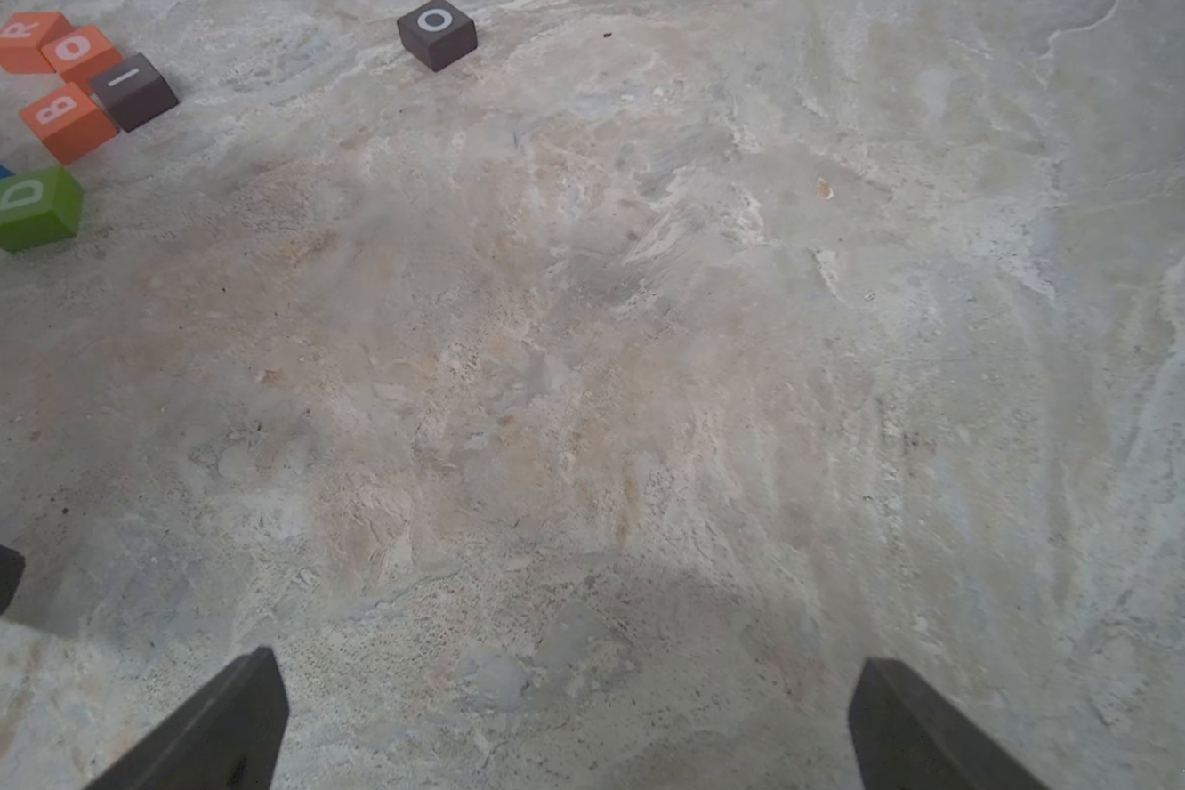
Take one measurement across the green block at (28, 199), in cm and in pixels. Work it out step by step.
True size ≈ 3.2 cm
Opposite edges: (22, 174), (41, 245)
Size in pixels = √((41 - 22)² + (245 - 174)²) = 73 px
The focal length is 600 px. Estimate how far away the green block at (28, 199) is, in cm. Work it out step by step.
Depth = focal length × true size / size in pixels = 600 × 3.2 / 73 = 26.3 cm
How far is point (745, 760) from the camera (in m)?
0.166
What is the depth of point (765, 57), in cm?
31.6
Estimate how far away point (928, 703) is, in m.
0.081
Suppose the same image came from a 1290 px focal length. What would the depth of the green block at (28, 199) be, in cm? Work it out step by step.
Depth = focal length × true size / size in pixels = 1290 × 3.2 / 73 = 56.5 cm
